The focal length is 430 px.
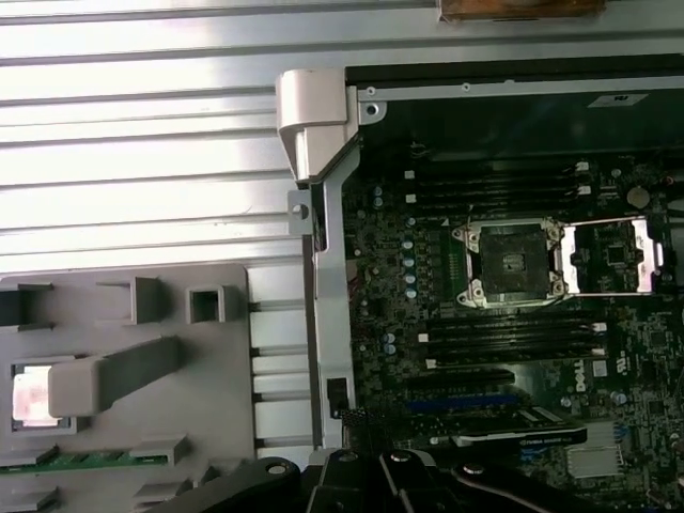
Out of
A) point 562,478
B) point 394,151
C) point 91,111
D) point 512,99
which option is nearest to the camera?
point 512,99

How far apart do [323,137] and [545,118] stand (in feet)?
0.508

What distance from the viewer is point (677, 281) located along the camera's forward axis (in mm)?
364

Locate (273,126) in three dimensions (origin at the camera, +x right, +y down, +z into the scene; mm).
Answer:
(-62, -124, 390)

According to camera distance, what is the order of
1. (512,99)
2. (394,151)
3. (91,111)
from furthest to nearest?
(91,111) > (394,151) > (512,99)

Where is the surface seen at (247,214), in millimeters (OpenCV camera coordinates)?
(-84, -42, 384)

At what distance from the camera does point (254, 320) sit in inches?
14.87

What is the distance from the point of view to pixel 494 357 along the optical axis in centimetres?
35.7

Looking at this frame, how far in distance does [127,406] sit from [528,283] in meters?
0.361

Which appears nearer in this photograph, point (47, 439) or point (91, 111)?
point (47, 439)

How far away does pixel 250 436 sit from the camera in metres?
0.367

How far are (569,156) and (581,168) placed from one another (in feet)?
0.066

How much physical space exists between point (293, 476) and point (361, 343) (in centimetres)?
25.7

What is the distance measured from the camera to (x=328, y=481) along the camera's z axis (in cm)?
9.6

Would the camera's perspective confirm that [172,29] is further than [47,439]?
Yes

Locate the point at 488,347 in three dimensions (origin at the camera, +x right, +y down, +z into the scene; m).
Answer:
(0.126, 0.073, 0.357)

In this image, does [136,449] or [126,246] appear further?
[126,246]

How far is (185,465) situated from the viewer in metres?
0.363

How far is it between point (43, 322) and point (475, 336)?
1.232ft

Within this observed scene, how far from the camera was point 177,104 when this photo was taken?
15.37 inches

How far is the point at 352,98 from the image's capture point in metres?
0.219

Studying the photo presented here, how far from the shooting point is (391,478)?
0.102 meters

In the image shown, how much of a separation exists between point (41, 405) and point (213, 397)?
0.139 metres
